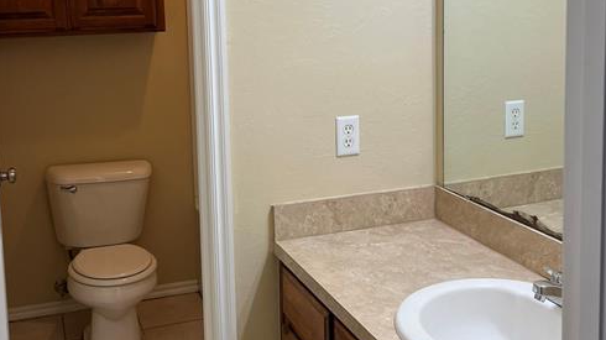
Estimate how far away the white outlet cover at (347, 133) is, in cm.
224.0
